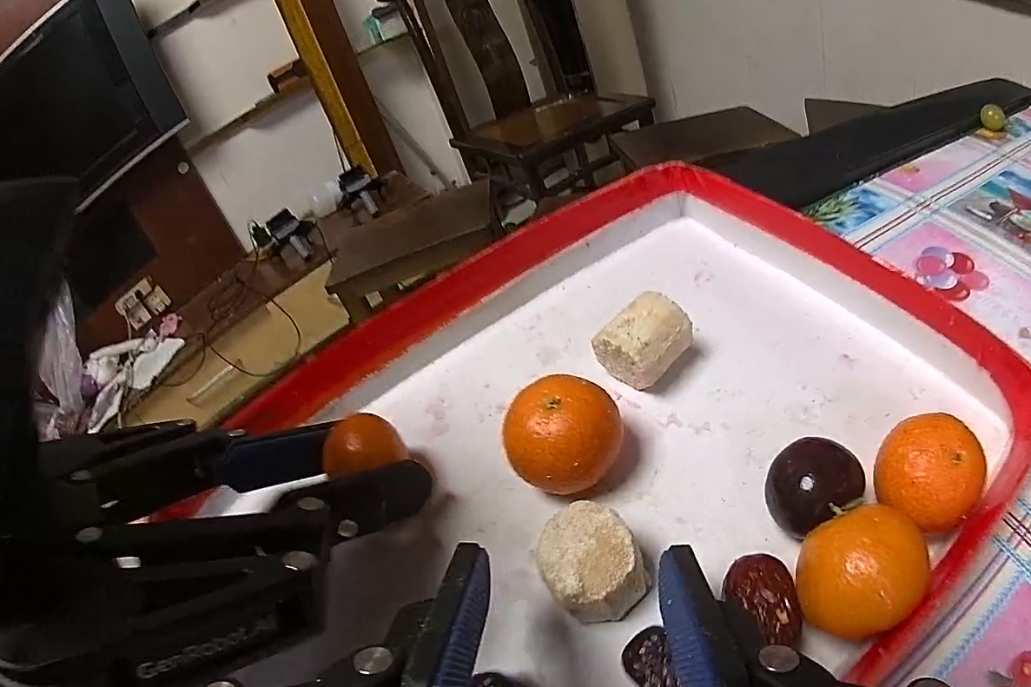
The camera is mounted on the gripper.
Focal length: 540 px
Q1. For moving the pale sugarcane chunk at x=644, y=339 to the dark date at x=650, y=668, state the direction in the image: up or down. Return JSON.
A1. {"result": "down"}

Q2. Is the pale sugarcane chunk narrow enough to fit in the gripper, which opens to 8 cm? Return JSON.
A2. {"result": true}

